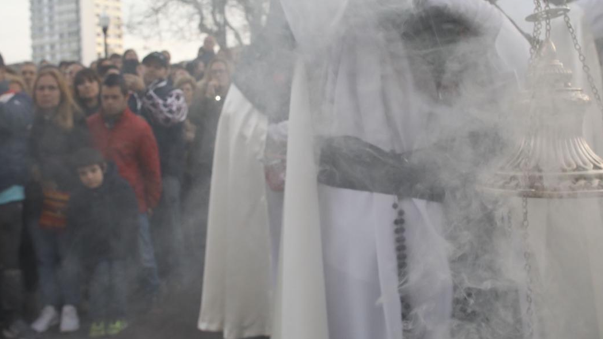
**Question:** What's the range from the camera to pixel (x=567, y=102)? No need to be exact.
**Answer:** 143 cm

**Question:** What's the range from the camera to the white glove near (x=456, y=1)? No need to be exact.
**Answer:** 177 cm

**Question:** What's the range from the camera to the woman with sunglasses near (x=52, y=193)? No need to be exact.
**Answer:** 410 cm

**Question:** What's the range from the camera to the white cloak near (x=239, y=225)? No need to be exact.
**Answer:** 372 cm

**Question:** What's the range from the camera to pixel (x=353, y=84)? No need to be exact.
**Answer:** 190 cm

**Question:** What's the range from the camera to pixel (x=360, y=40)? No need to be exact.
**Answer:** 187 cm

